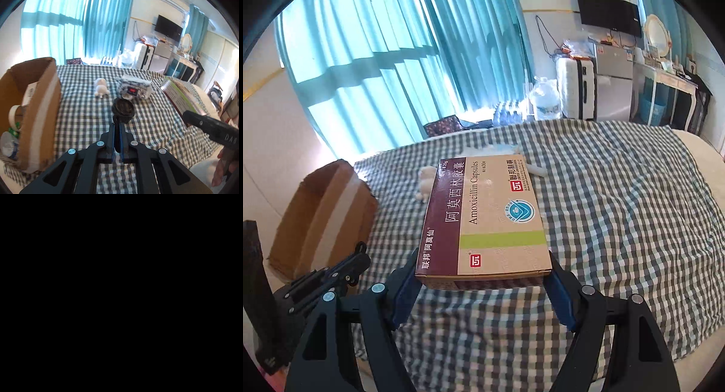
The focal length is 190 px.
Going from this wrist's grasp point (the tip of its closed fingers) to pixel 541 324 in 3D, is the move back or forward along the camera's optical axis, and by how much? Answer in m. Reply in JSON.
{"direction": "forward", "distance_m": 0.052}

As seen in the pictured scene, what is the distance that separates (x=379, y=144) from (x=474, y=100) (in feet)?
4.413

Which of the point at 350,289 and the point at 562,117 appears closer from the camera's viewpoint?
the point at 350,289

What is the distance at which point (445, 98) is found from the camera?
65.82 inches

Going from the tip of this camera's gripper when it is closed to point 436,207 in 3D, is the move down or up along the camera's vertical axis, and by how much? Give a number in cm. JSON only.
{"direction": "up", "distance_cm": 3.4}

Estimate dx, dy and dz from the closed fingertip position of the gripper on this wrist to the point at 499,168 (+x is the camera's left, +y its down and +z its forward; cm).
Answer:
(-1.2, -6.3, 1.4)

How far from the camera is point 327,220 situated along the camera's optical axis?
235 millimetres

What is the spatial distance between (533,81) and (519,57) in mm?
284

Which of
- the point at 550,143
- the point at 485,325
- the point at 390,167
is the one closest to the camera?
the point at 485,325

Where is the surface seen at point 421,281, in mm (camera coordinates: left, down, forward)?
(35, 45, 96)

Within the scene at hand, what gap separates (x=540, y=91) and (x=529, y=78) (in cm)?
37.4

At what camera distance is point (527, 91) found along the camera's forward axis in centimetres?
163.4

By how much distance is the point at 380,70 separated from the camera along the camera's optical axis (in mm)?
784

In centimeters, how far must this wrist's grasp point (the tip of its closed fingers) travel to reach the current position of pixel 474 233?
3.0

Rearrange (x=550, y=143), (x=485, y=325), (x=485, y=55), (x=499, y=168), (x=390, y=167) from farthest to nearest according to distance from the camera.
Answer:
(x=485, y=55) > (x=390, y=167) > (x=550, y=143) > (x=485, y=325) > (x=499, y=168)

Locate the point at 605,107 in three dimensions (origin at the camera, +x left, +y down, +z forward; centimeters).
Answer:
(-110.0, -86.0, 124.6)

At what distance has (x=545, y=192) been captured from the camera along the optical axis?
0.305m

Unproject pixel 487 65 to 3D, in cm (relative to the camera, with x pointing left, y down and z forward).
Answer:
(-3.6, -140.8, 153.7)

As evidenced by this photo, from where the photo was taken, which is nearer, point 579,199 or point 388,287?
point 388,287

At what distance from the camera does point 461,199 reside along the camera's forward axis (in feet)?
0.409

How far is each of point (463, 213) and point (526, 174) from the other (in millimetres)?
57

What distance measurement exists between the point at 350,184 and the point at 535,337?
1.325ft

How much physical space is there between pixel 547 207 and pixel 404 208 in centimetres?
27.8

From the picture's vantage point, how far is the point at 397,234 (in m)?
0.328

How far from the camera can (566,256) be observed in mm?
232

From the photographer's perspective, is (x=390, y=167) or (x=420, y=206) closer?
(x=420, y=206)

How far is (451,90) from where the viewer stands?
1.723 metres
